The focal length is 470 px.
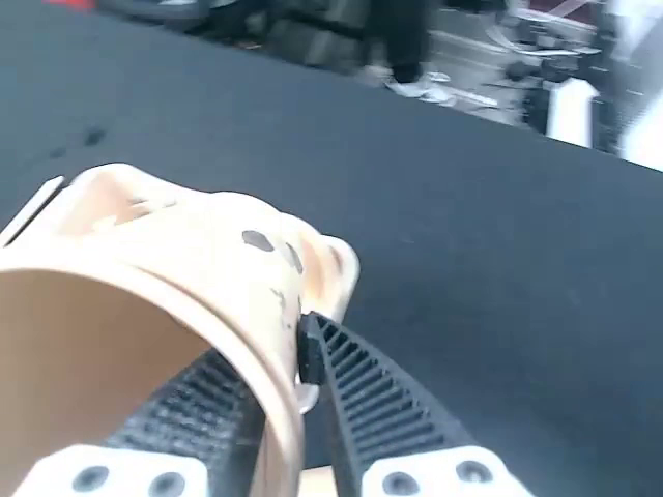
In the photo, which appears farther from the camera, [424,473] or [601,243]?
[601,243]

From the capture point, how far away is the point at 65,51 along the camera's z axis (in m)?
0.47

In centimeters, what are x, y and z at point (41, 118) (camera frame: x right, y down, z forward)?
(-26.2, -11.4, 43.7)

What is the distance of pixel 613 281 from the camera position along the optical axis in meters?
0.40

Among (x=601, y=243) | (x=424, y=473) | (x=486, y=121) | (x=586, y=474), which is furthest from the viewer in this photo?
(x=486, y=121)

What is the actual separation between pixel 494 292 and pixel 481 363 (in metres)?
0.06

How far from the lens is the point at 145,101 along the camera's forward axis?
1.471 feet

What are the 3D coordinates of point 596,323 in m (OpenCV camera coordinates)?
(0.218, 0.066, 0.381)

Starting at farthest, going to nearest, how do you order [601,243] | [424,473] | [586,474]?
[601,243]
[586,474]
[424,473]

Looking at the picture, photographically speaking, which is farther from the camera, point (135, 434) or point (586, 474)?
point (586, 474)

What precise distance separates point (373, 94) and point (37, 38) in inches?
13.48

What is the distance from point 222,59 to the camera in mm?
473

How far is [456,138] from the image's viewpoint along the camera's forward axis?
447mm

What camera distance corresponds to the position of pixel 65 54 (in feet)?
1.53

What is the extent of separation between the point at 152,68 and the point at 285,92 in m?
0.13

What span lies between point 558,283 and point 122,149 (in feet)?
1.30

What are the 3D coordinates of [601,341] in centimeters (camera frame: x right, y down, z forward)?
(21.9, 7.9, 37.6)

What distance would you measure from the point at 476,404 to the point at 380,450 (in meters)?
0.30

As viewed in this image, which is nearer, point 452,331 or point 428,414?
point 428,414

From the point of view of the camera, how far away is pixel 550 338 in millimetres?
375

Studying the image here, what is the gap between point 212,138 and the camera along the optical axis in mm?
435

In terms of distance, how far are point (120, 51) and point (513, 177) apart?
1.314 feet

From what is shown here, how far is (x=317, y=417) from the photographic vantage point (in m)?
0.33
